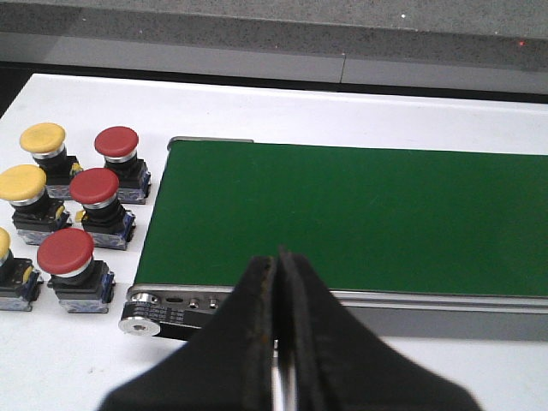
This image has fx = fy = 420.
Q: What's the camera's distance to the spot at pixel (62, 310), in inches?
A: 13.6 inches
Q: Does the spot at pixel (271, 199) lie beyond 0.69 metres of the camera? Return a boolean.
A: false
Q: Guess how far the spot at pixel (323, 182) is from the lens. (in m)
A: 0.363 metres
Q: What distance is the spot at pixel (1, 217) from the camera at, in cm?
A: 40.4 centimetres
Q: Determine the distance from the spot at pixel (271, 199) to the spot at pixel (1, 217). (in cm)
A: 26.5 centimetres
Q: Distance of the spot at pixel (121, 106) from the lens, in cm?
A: 52.3 centimetres
